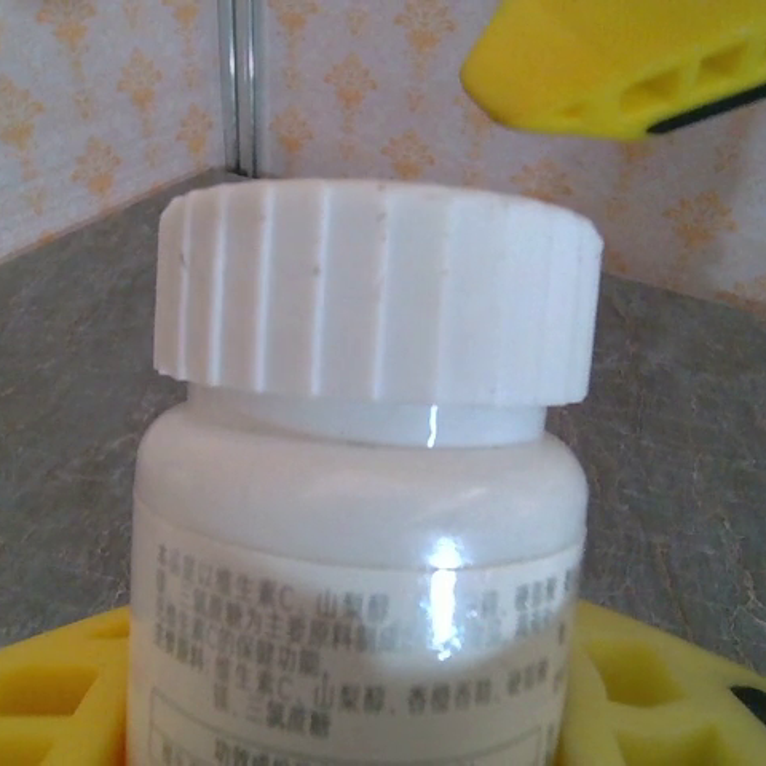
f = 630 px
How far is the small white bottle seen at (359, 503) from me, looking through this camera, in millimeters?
Looks like 54 mm.
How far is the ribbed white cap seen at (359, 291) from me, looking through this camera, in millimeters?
Looks like 55 mm.
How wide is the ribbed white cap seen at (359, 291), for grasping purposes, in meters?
Around 0.019 m, I'd say.
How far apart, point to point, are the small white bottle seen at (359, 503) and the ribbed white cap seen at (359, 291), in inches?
0.7 in or so.
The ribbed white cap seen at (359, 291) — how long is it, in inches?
Maybe 1.8 in.
